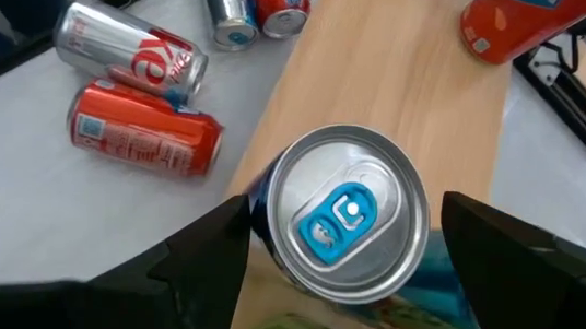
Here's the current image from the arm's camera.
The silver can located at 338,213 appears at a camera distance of 9.4 cm.
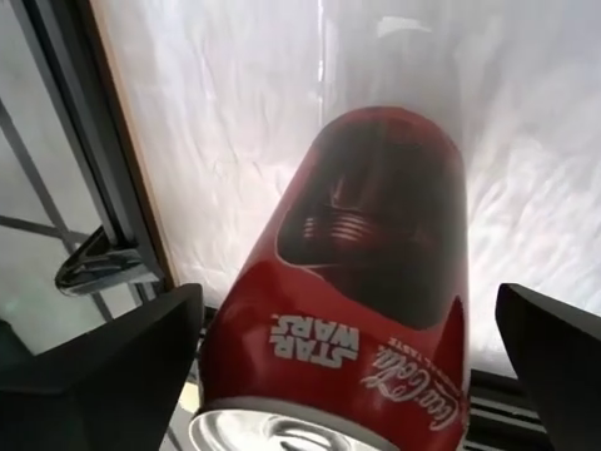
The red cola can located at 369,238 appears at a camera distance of 10.1 cm.
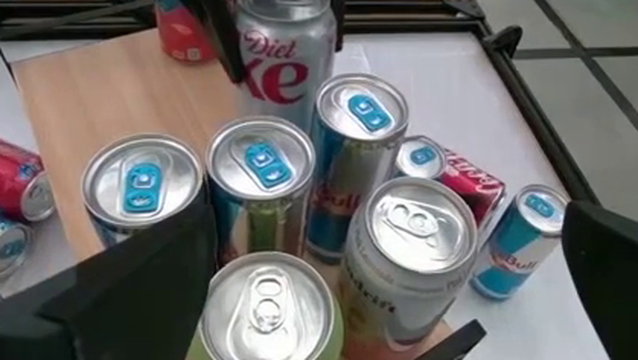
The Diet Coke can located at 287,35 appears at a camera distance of 27.1 cm.
